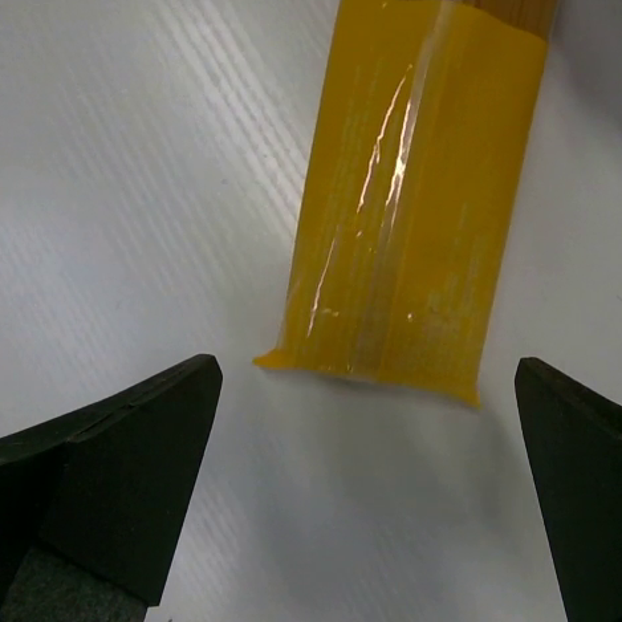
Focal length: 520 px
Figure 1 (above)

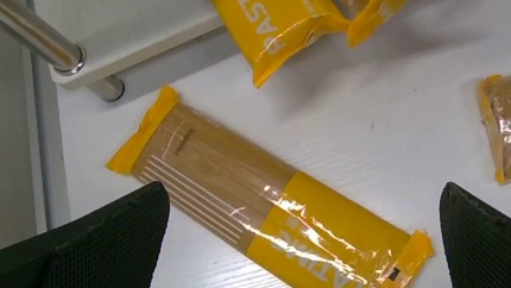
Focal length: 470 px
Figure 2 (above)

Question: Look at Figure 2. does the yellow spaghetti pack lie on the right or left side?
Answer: right

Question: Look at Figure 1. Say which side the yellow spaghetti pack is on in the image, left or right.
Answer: right

